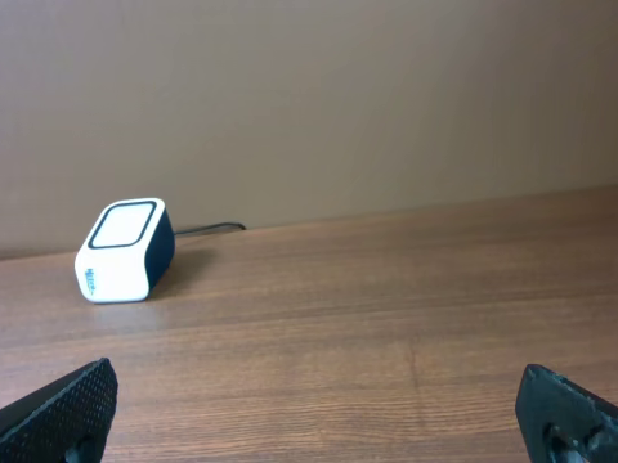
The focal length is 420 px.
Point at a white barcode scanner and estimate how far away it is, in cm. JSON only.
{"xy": [128, 250], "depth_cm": 48.2}
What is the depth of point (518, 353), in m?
0.34
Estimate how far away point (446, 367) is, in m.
0.34
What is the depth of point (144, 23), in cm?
52.5
